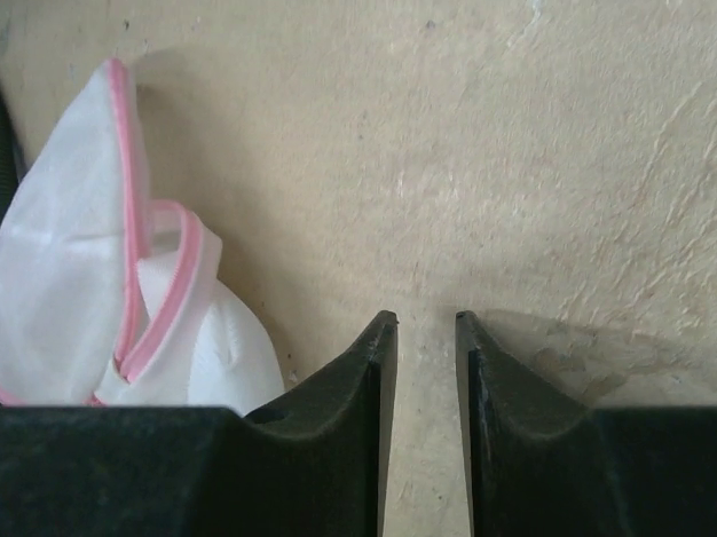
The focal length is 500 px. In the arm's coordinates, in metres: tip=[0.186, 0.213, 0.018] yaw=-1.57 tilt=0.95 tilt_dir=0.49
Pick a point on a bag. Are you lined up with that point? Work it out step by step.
Bag: pixel (119, 328)
Going straight down, the gripper lands at: (445, 315)
Error right in the picture ~ -0.104 m
Error up in the picture ~ -0.007 m
Picture right, in the arm's axes = (cos(yaw), sin(yaw)) = (cos(-1.57), sin(-1.57)) = (0.001, -1.000)
Picture up, in the arm's axes = (-sin(yaw), cos(yaw)) = (1.000, 0.001)
Move = error right * picture right + error up * picture up = -0.104 * (0.001, -1.000) + (-0.007) * (1.000, 0.001) = (-0.007, 0.104) m
Target = tip + move = (0.186, 0.213) + (-0.007, 0.104) = (0.179, 0.317) m
Length of the move = sqrt((-0.007)**2 + 0.104**2) = 0.104 m
Lined up (within 0.02 m)? 0.104 >= 0.02, so no
